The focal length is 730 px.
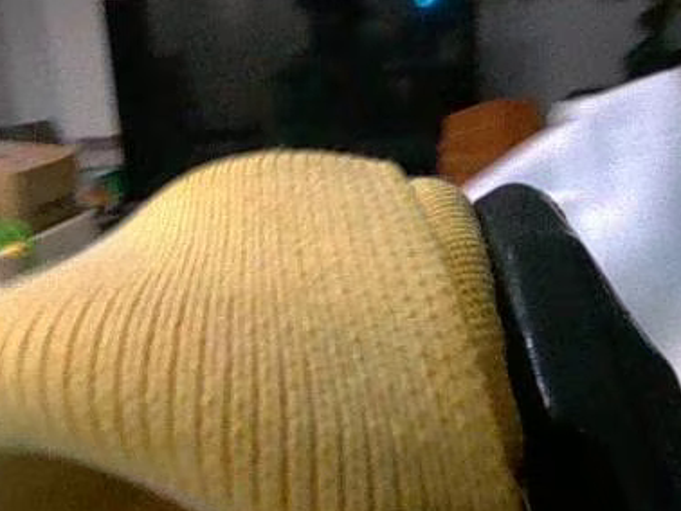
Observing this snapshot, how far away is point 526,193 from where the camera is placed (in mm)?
85

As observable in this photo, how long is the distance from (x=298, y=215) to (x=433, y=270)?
0.049 feet

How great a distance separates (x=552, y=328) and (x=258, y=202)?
0.100 feet

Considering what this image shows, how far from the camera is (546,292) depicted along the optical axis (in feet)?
0.221

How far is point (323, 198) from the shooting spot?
7.2cm

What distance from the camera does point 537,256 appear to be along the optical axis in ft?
0.233

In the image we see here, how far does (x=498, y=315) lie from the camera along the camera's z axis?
0.070 metres

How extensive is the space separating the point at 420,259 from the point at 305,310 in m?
0.011

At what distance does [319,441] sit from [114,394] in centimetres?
1.7

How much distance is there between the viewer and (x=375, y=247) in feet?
0.213

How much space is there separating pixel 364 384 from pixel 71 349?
24 mm

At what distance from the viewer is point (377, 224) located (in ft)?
0.220

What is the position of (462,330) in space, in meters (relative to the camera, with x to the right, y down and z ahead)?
(0.010, 0.006, 0.061)

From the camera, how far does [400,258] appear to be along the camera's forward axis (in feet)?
0.209

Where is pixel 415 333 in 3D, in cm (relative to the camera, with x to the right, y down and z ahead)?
(0.6, 0.6, 6.1)

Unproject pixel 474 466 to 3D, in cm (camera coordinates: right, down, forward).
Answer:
(1.1, 1.8, 6.2)

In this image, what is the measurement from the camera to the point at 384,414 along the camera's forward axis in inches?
2.36
